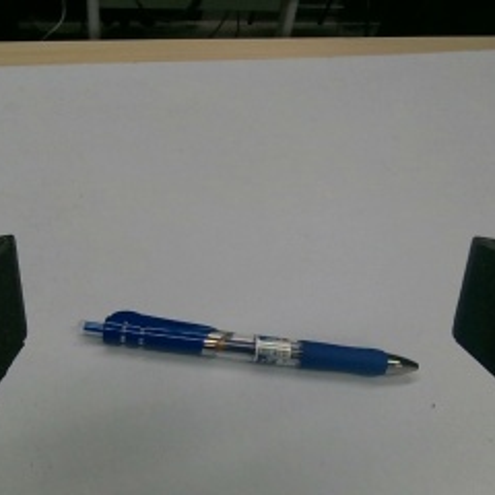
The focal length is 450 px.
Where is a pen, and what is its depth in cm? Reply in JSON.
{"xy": [128, 328], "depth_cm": 19.9}
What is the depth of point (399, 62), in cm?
46.9
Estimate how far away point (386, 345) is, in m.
0.217
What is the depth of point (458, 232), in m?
0.285
